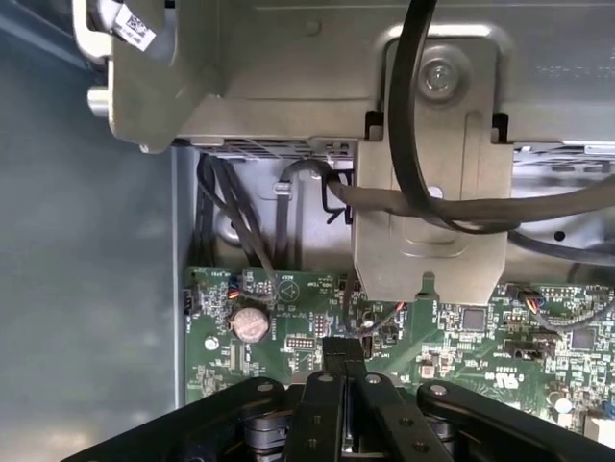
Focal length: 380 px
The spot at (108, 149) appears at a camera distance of 144 mm.
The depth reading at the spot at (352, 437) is 121 mm.
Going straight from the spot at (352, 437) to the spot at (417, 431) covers 45 mm.
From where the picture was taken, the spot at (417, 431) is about 83 mm away.
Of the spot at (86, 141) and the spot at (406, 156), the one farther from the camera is the spot at (86, 141).
